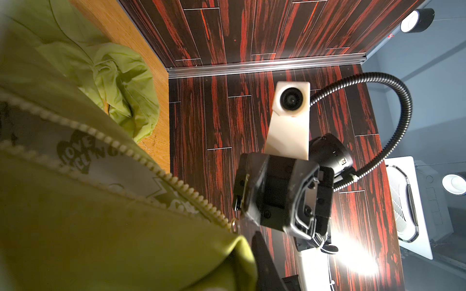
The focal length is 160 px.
approach-axis distance from the jaw tips to the zipper:
0.017m
lateral correction for the zipper:
left
